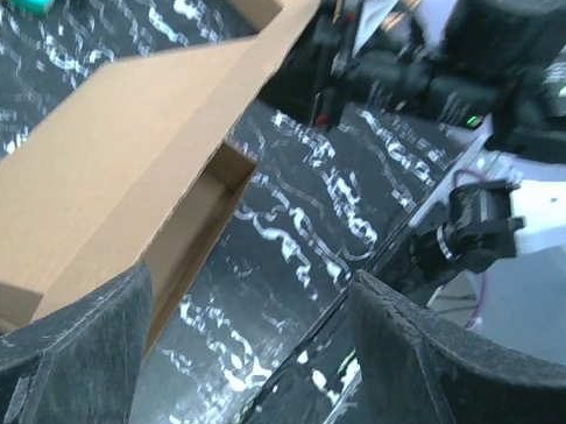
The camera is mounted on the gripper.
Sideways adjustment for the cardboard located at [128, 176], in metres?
0.074 to the left
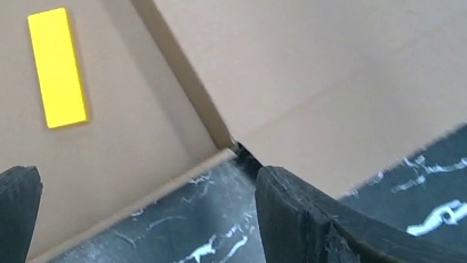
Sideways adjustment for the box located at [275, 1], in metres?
0.078 to the right
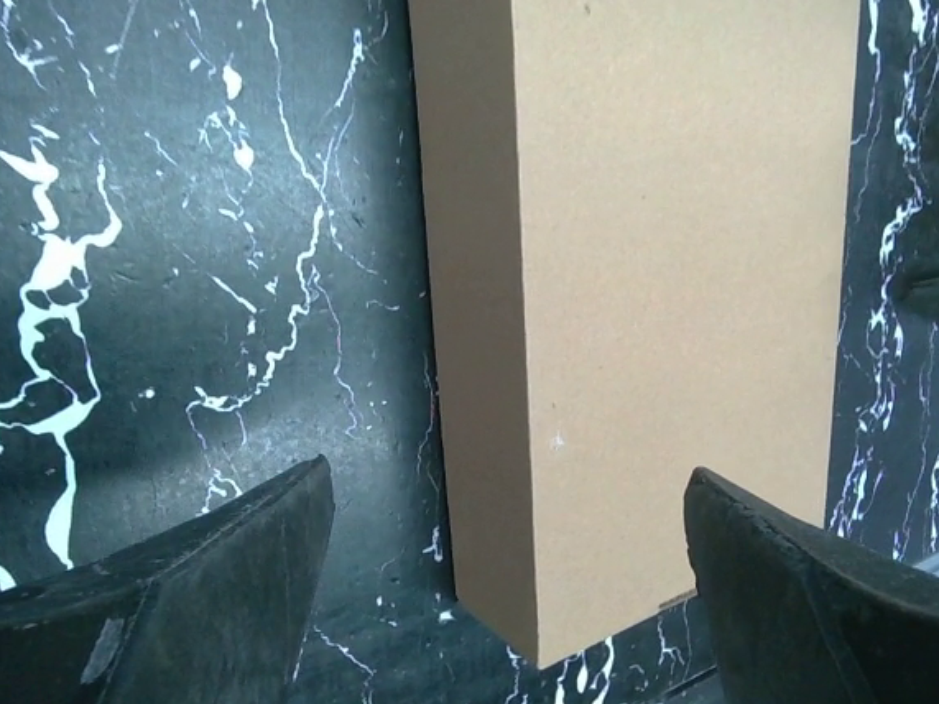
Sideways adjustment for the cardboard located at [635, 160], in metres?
0.042 to the right
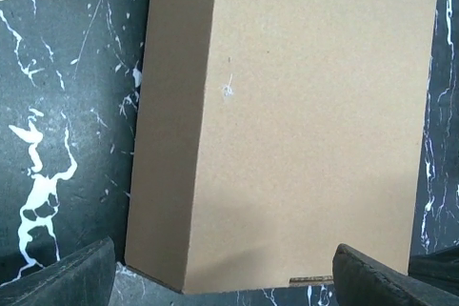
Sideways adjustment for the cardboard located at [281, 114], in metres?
0.027 to the right
